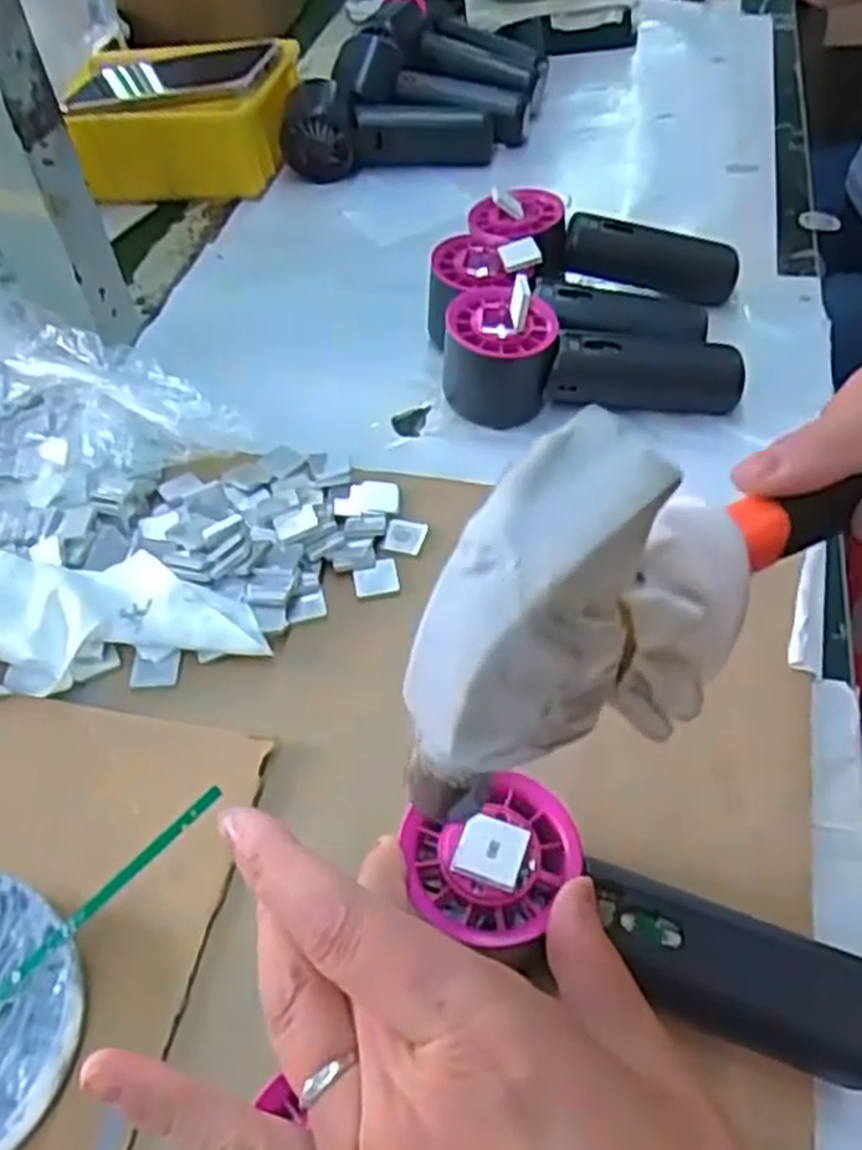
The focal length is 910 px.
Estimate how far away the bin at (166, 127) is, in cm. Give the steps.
Edge pixels: (63, 118), (283, 118)
True size ≈ 16.8 cm
Apparent size = 283 - 63 = 220 px
Distance from the camera = focal length * true size / apparent size = 910 * 16.8 / 220 = 69.5 cm
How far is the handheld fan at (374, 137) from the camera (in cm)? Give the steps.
Edge pixels: (283, 119), (489, 162)
True size ≈ 15.8 cm
Apparent size = sqrt((489 - 283)^2 + (162 - 119)^2) = 210 px
Distance from the camera = focal length * true size / apparent size = 910 * 15.8 / 210 = 68.5 cm
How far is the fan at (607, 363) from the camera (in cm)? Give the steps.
Edge pixels: (443, 357), (742, 357)
True size ≈ 15.7 cm
Apparent size = 742 - 443 = 299 px
Distance from the camera = focal length * true size / apparent size = 910 * 15.7 / 299 = 47.8 cm
